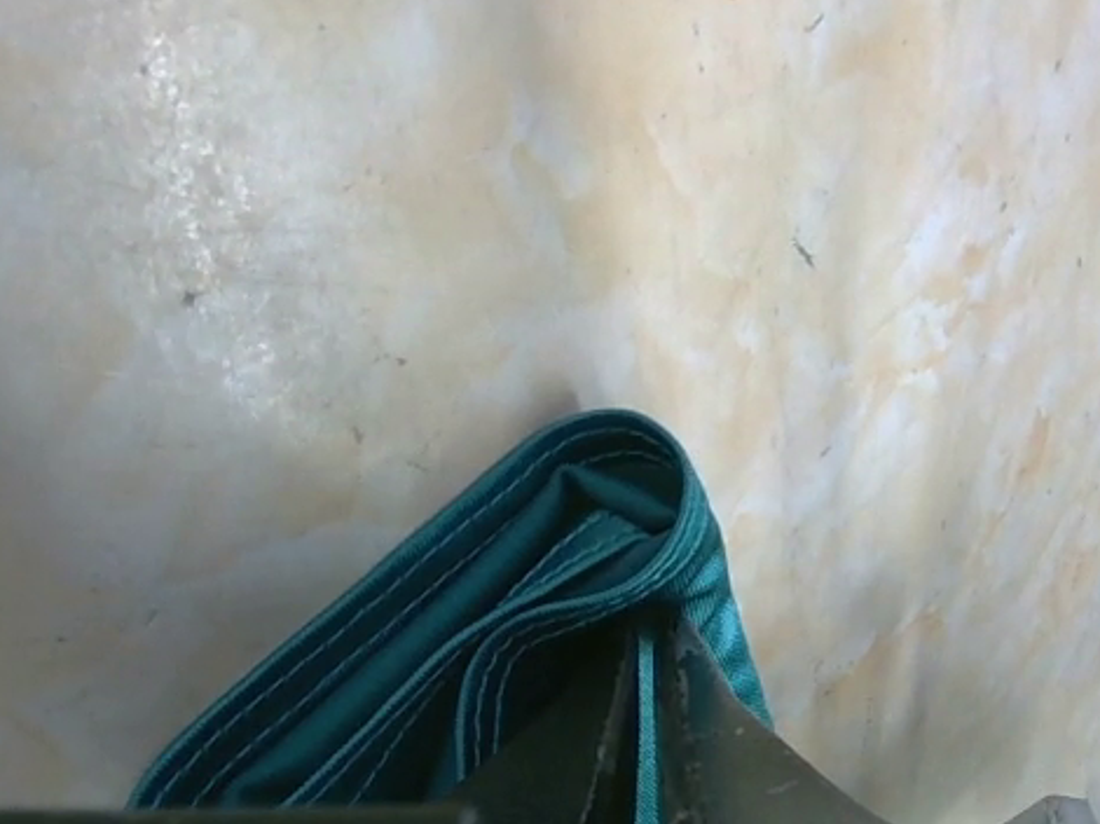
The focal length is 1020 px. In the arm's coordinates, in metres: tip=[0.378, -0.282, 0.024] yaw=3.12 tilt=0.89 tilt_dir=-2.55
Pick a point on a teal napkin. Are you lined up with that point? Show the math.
Teal napkin: pixel (406, 684)
Spot straight below the gripper: (604, 620)
Gap right in the image ≈ -0.038 m
Gap up in the image ≈ 0.009 m (as if seen from straight overhead; perspective puts the point's pixel below the landing spot)
Image right, in the arm's axes = (cos(yaw), sin(yaw)) = (cos(3.12), sin(3.12)) = (-1.000, 0.022)
Image up, in the arm's axes = (-sin(yaw), cos(yaw)) = (-0.022, -1.000)
Move = gap right × image right + gap up × image up = -0.038 × (-1.000, 0.022) + 0.009 × (-0.022, -1.000) = (0.038, -0.010) m
Target = tip + move = (0.378, -0.282) + (0.038, -0.010) = (0.416, -0.292) m
Length of the move = √(0.038² + (-0.010)²) = 0.039 m
Lined up (within 0.02 m)? 0.039 ≥ 0.02, so no
